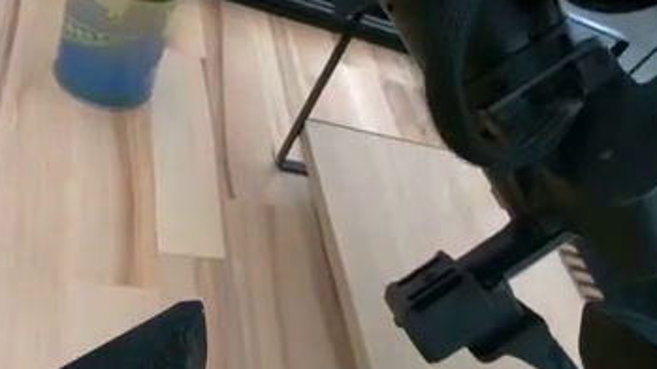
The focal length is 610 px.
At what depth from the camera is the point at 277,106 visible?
0.51 meters

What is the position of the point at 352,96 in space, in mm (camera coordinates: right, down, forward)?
(23, -81, 574)

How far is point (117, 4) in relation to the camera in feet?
1.23

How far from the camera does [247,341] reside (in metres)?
0.35

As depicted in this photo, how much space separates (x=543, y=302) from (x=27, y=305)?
317 millimetres

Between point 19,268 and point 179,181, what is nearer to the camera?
point 19,268

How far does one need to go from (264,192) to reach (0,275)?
0.18 m

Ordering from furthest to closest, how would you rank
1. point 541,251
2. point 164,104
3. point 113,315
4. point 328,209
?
point 164,104 → point 328,209 → point 113,315 → point 541,251

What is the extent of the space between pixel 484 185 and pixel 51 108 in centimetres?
31.8

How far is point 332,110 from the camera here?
546mm

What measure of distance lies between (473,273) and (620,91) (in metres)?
0.08

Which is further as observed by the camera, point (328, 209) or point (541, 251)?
point (328, 209)

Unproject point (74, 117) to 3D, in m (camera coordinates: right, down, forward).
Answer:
(-0.166, -0.043, 0.407)

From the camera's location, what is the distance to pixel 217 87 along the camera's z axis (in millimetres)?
497

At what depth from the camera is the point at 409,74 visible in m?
0.66

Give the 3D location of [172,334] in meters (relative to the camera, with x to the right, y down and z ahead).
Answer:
(-0.023, 0.022, 0.089)

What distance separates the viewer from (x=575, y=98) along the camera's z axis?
0.21m

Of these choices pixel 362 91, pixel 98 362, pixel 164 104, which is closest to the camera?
pixel 98 362

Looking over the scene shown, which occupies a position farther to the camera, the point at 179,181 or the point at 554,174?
the point at 179,181

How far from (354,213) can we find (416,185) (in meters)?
0.07

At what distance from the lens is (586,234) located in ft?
0.64

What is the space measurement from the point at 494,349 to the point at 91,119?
1.004 ft

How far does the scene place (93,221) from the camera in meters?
0.36
